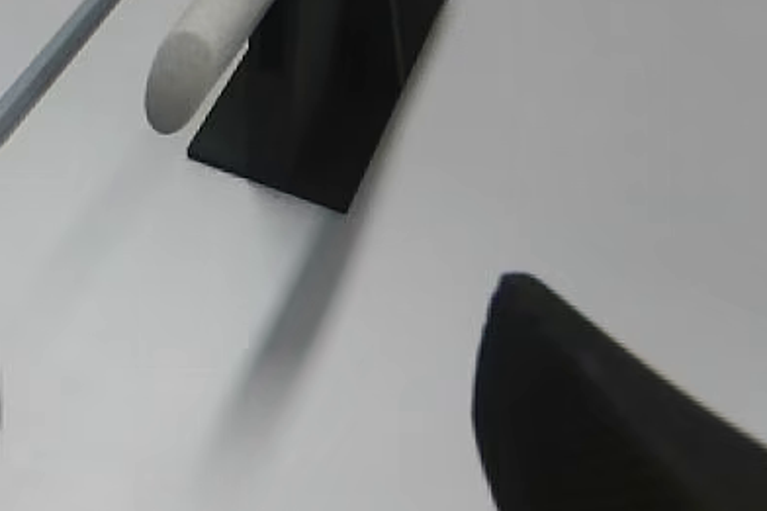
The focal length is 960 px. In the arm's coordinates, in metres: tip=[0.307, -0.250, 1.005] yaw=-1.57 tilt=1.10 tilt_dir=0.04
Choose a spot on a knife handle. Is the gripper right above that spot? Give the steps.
Knife handle: pixel (239, 16)
Spot straight below the gripper: below the picture
Offset right in the picture ≈ -0.005 m
Offset up in the picture ≈ 0.160 m
Picture right, in the arm's axes = (cos(yaw), sin(yaw)) = (cos(-1.57), sin(-1.57)) = (0.001, -1.000)
Picture up, in the arm's axes = (-sin(yaw), cos(yaw)) = (1.000, 0.001)
Move = offset right * picture right + offset up * picture up = -0.005 * (0.001, -1.000) + 0.160 * (1.000, 0.001) = (0.160, 0.005) m
New position = tip + move = (0.307, -0.250) + (0.160, 0.005) = (0.467, -0.245) m
Length of the move = sqrt(0.160^2 + 0.005^2) = 0.160 m
Lined up (within 0.02 m)? 0.160 >= 0.02, so no
